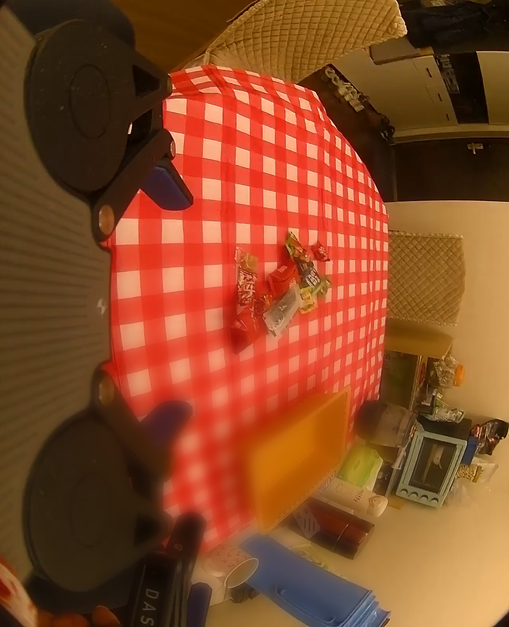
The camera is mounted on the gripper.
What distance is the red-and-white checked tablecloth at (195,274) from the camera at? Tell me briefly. I'd estimate 33.9 cm.
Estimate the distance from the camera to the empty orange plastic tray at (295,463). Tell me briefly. Roughly 54.6 cm.
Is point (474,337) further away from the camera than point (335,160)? yes
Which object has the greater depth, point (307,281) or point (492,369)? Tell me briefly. Point (492,369), I'd say.
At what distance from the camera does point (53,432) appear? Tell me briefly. Looks like 4.2 cm.
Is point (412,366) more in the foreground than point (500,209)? no
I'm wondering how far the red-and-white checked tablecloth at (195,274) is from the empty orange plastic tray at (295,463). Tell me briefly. It comes to 44.5 cm.
